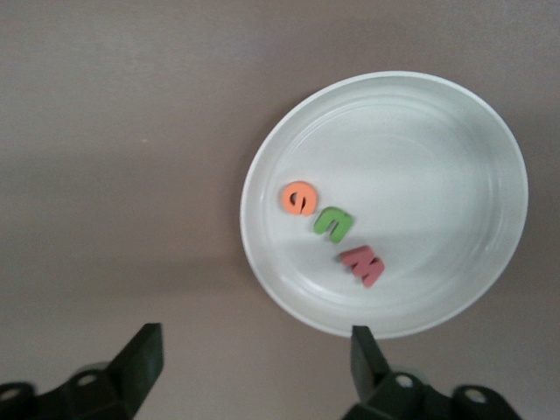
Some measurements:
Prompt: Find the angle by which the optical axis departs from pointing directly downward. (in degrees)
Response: 19

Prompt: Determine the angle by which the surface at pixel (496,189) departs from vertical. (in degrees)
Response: 58

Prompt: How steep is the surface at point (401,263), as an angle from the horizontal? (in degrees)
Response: 1

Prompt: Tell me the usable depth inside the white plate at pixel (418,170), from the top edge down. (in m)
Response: 0.021

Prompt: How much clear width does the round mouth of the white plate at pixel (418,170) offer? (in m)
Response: 0.190

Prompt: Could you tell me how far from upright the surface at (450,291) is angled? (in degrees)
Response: 59

